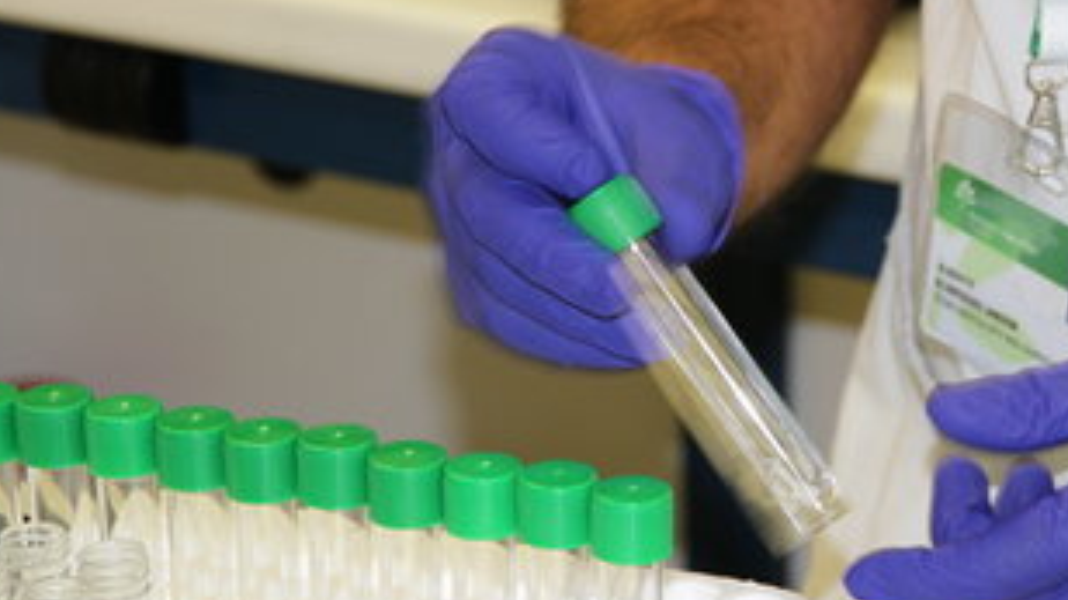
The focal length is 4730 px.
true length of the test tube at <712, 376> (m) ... 0.12
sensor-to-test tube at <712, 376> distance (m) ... 1.41
